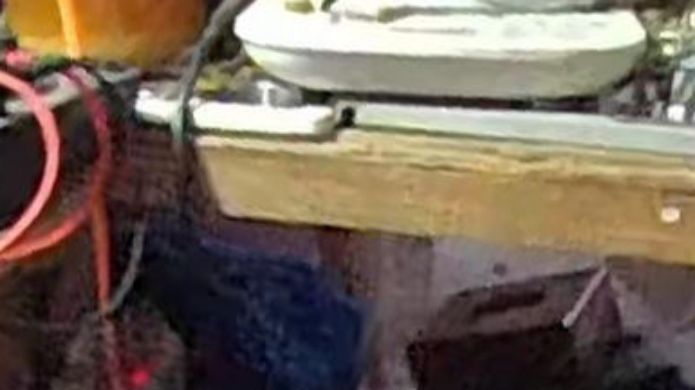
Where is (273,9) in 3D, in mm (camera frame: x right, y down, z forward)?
(-32, -80, 622)

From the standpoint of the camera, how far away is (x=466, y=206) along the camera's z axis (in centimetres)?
56.1

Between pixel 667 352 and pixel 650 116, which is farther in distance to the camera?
pixel 667 352

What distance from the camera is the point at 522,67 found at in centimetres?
57.0

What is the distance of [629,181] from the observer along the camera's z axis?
544 millimetres

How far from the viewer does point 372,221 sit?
576mm

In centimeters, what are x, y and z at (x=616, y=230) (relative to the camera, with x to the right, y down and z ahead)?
(9.8, 1.3, 54.0)

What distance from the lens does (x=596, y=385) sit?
96.7cm

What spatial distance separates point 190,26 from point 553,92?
0.602 ft

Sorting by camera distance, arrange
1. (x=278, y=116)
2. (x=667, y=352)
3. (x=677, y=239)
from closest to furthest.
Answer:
(x=677, y=239) → (x=278, y=116) → (x=667, y=352)

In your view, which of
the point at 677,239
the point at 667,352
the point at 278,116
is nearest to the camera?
the point at 677,239

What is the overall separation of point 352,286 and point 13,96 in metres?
0.48

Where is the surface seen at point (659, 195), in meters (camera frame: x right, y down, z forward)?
(0.114, 0.000, 0.538)

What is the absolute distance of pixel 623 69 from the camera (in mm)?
585

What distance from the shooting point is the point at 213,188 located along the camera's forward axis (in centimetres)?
58.5

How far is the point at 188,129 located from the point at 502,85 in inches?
5.15

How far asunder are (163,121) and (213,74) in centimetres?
3.7

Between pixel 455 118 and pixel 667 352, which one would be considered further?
pixel 667 352

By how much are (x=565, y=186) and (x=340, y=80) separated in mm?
103

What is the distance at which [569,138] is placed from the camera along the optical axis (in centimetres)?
56.6

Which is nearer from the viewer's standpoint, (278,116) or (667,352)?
(278,116)

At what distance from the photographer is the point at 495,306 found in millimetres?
982

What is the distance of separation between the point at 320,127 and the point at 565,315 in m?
0.41
